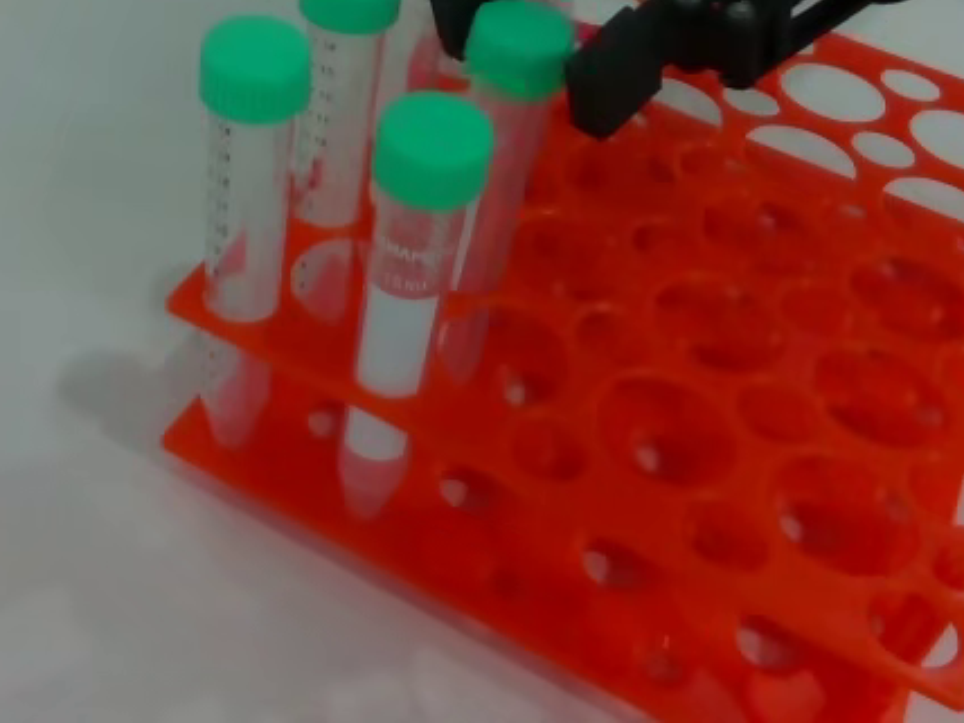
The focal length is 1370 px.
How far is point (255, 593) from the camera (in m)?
0.291
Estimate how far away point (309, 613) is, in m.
0.289
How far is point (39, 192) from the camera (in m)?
0.375
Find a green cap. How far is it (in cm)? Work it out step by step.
Location: (433, 136)
Opposite edges: (375, 152), (492, 152)
Size in pixels = 492 - 375 = 117 px
True size ≈ 2.0 cm
Depth = focal length · true size / size in pixels = 1370 · 2.0 / 117 = 23.4 cm
